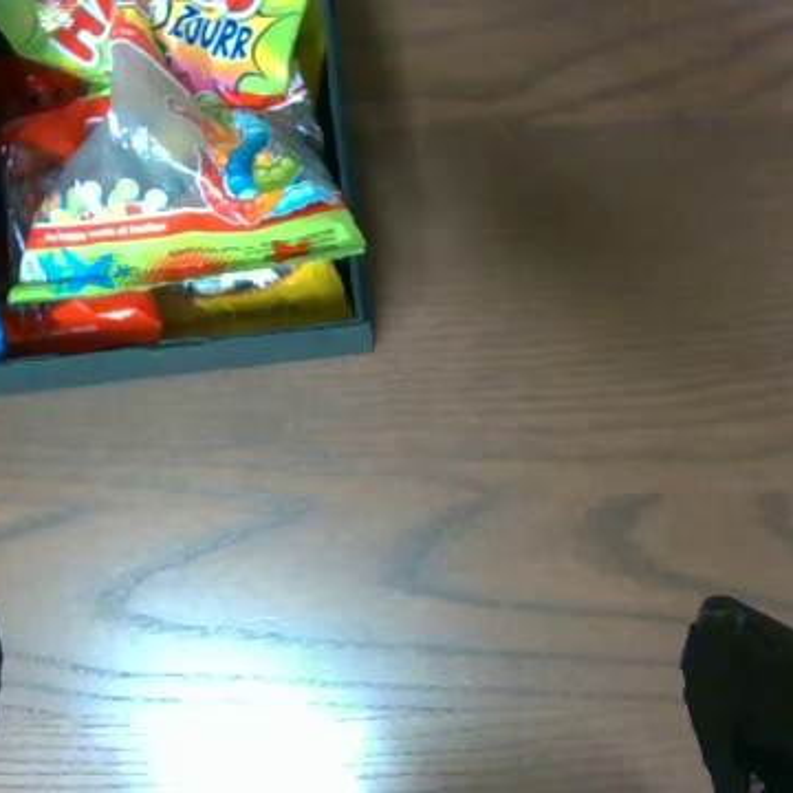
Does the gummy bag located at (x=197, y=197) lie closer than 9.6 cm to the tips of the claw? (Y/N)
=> N.
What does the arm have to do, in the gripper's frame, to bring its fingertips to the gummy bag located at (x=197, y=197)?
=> Left by 5.0 cm, up by 2.9 cm, forward by 18.9 cm.
